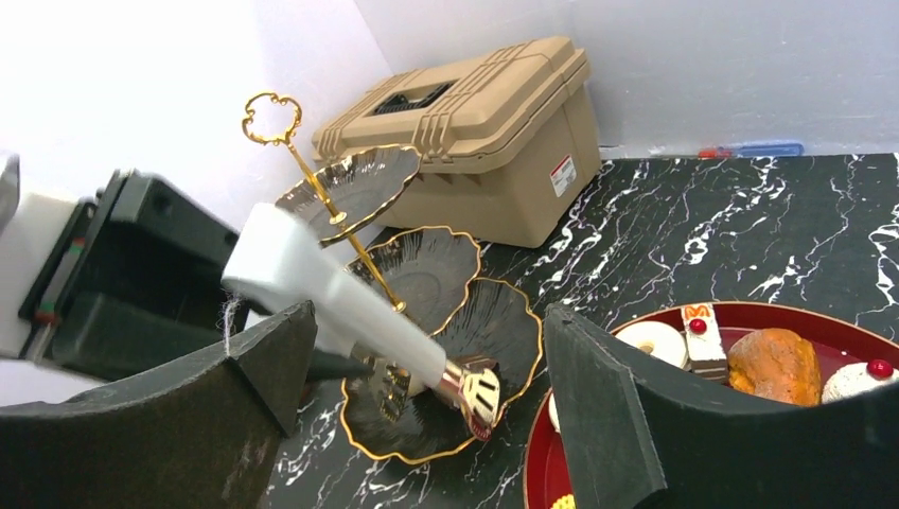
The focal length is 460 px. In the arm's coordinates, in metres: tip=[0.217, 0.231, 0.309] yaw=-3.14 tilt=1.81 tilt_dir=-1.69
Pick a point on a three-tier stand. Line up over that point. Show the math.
Three-tier stand: pixel (423, 270)
Going straight down, the gripper lands: below the image
Gap right in the image ≈ -0.103 m
Gap up in the image ≈ 0.288 m
Image right, in the arm's axes = (cos(yaw), sin(yaw)) = (cos(-3.14), sin(-3.14)) = (-1.000, -0.002)
Image up, in the arm's axes = (-sin(yaw), cos(yaw)) = (0.002, -1.000)
Move = gap right · image right + gap up · image up = -0.103 · (-1.000, -0.002) + 0.288 · (0.002, -1.000) = (0.104, -0.288) m
New position = tip + move = (0.217, 0.231) + (0.104, -0.288) = (0.321, -0.057) m
Length of the move = √(0.104² + (-0.288)²) = 0.306 m
Lined up already (within 0.02 m)? 0.306 ≥ 0.02, so no
